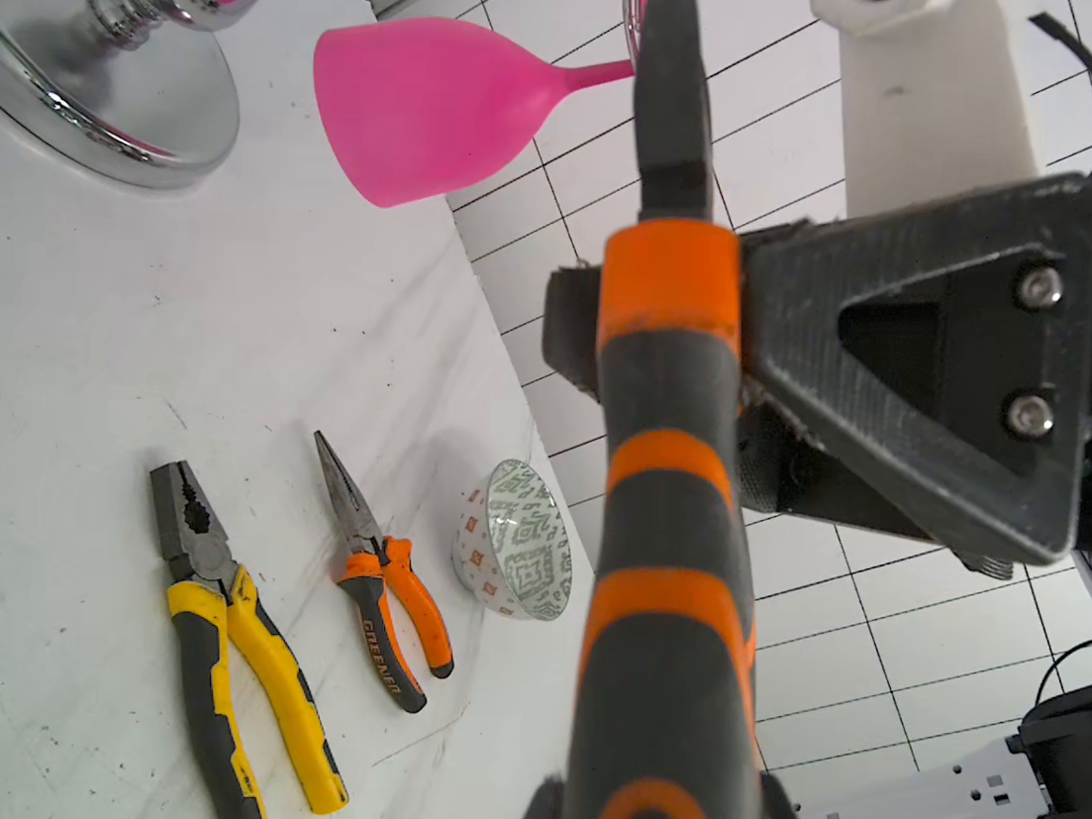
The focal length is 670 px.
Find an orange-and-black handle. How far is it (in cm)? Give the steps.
Position in the image: (361, 582)
Opposite edges: (352, 555), (418, 711)
Span in the image = sqrt((418 - 352)^2 + (711 - 555)^2) = 169 px
Physical span ≈ 9.9 cm
Distance = focal length * physical span / span in the image = 670 * 9.9 / 169 = 39.2 cm
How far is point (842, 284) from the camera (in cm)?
10.7
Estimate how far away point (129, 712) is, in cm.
27.0
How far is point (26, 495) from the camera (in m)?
0.260
